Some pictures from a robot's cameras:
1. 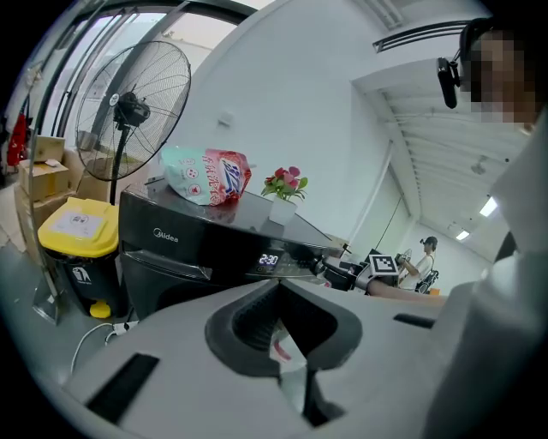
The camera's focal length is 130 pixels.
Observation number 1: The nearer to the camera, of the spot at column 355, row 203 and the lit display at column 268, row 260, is the lit display at column 268, row 260.
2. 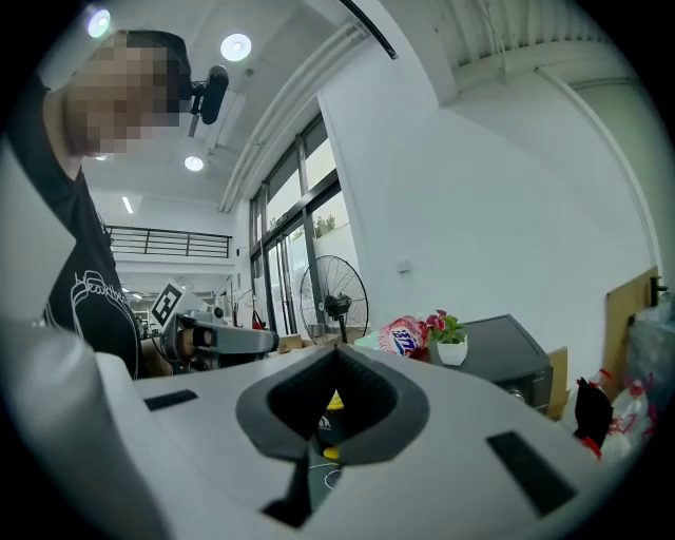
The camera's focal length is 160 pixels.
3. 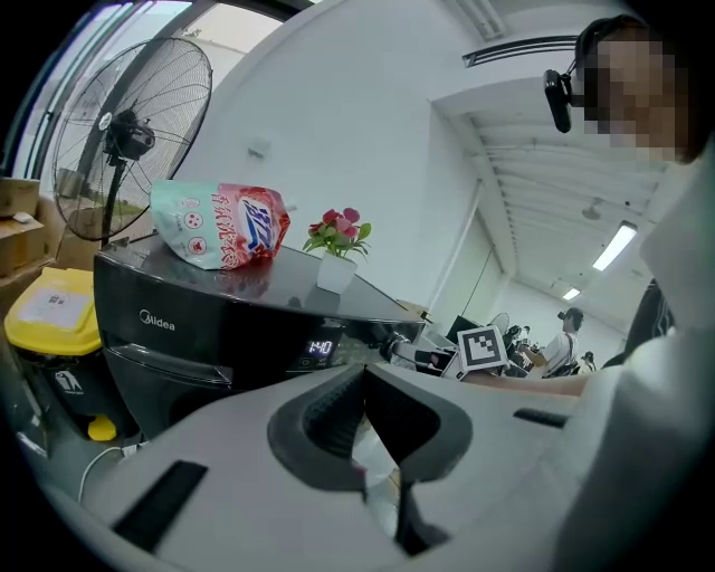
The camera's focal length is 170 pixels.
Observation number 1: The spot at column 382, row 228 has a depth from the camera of ninety-seven inches.
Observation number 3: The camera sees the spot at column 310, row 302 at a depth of nine inches.
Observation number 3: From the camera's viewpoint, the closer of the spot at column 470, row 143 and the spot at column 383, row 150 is the spot at column 383, row 150.
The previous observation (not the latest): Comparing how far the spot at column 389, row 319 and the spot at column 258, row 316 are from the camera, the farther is the spot at column 258, row 316.
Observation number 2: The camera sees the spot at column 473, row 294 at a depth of thirty-one inches.
